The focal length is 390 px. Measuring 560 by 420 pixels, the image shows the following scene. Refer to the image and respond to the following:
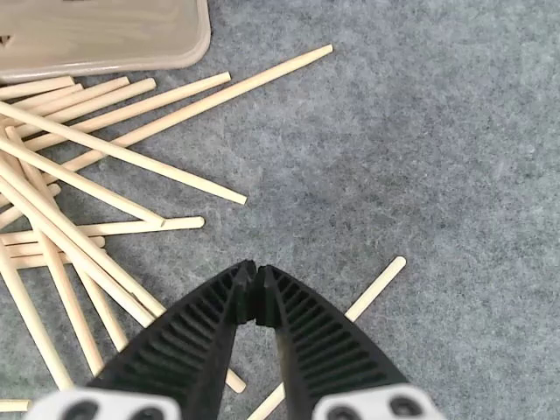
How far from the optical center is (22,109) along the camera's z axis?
0.188 meters

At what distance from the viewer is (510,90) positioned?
217 mm

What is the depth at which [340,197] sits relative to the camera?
203 millimetres

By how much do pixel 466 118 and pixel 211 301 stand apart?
6.82 inches

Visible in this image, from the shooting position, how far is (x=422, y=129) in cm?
21.1

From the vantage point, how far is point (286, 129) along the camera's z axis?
0.672 feet

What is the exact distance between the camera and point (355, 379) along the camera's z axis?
0.275 feet

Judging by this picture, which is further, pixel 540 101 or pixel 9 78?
pixel 540 101

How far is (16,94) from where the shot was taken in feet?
0.626

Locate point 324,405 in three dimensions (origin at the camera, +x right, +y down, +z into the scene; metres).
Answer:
(0.007, 0.037, 0.075)

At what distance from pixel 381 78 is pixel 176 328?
17.2 centimetres

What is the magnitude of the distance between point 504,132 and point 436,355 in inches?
4.86

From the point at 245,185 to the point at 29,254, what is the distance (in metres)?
0.106

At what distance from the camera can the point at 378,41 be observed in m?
0.214

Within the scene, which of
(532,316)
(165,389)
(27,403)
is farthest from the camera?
(532,316)

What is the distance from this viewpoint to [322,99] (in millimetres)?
208

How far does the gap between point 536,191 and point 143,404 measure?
8.52 inches

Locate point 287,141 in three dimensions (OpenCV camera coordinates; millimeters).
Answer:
(-1, -36, 204)

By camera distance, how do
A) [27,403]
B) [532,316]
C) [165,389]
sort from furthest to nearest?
1. [532,316]
2. [27,403]
3. [165,389]

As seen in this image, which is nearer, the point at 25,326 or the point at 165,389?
the point at 165,389

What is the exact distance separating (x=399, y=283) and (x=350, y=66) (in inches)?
4.59

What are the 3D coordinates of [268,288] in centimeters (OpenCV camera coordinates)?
(-0.6, 2.3, 11.6)

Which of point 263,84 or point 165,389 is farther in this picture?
point 263,84
